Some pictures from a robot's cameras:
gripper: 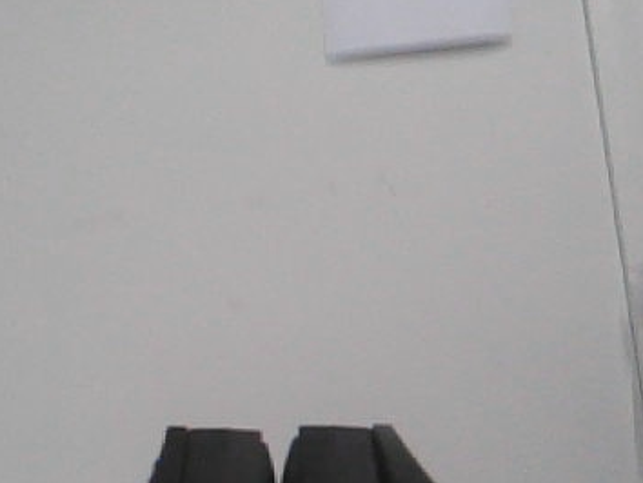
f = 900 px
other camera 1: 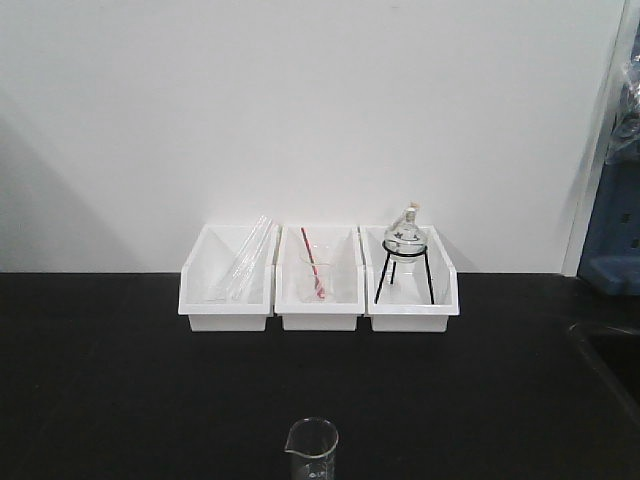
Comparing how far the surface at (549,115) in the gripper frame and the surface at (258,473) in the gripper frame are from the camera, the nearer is the surface at (258,473) in the gripper frame.
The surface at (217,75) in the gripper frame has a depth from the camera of 1.022 meters.
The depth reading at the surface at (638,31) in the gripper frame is 1.003 meters.
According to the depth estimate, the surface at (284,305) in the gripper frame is 0.951 meters from the camera.
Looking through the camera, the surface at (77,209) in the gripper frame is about 0.993 meters away.
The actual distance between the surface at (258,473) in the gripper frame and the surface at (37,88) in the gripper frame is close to 1.010 meters.
